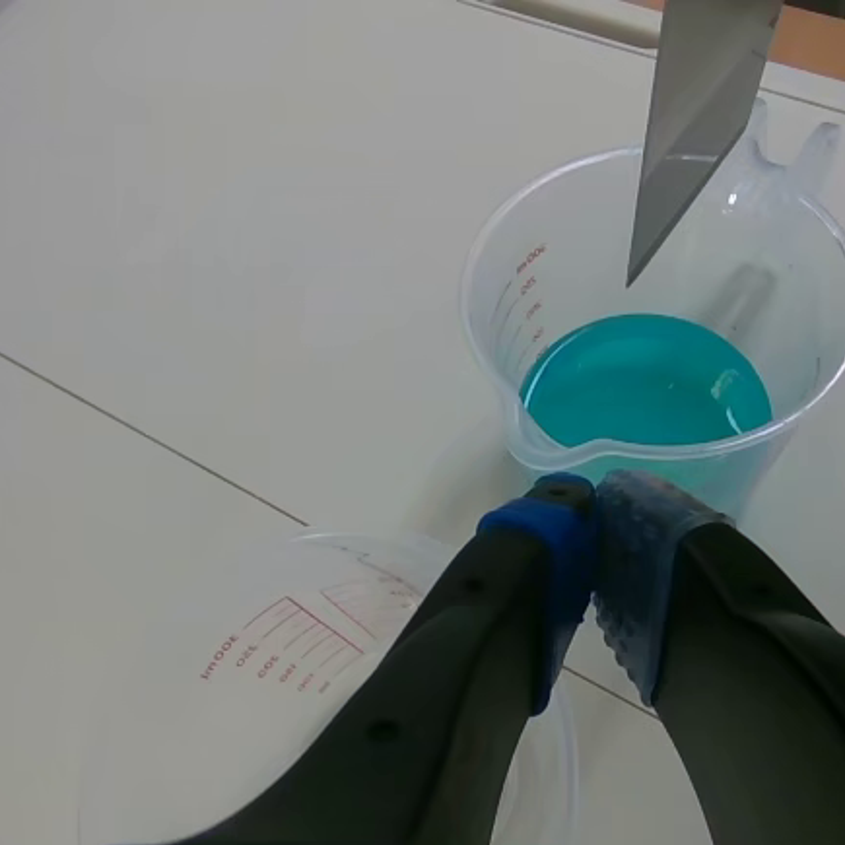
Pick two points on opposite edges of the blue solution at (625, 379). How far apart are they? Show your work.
Actual size ≈ 7.5 cm
Endpoints: (523, 381), (758, 378)
Apparent size = √((758 − 523)² + (381 − 378)²) = 235 px
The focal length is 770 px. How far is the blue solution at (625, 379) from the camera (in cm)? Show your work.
Distance from the camera = focal length × actual size ÷ apparent size = 770 × 7.5 ÷ 235 = 24.6 cm
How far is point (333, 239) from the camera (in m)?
0.327
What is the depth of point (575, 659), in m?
0.240
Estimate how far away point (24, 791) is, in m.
0.239
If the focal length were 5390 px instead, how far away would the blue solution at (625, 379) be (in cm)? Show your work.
Distance from the camera = focal length × actual size ÷ apparent size = 5390 × 7.5 ÷ 235 = 172.0 cm
